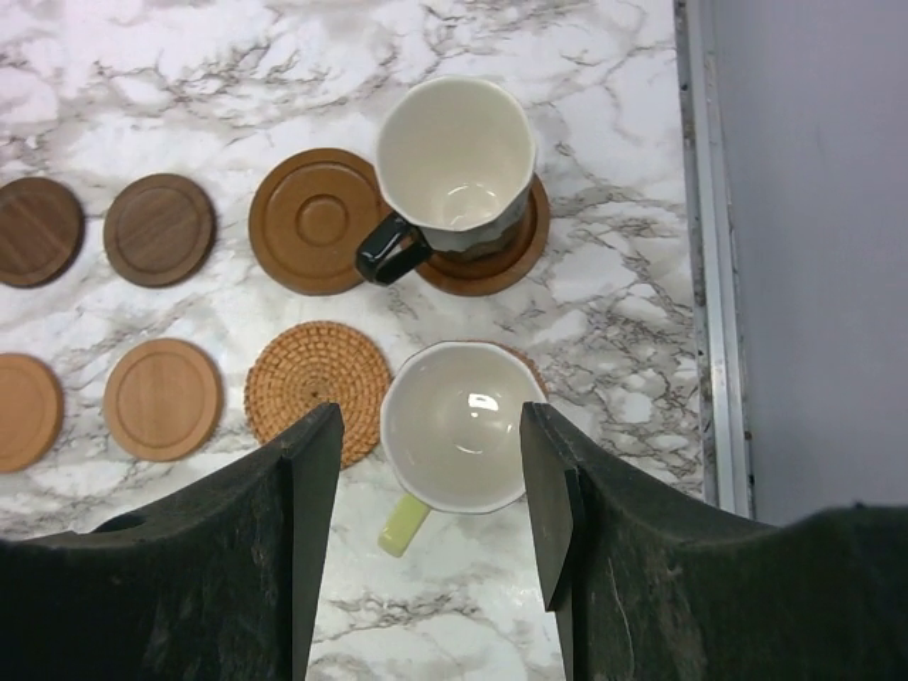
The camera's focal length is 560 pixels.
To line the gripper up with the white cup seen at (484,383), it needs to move 2.3 cm to the right.
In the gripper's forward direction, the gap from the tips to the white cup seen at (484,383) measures 8.9 cm.
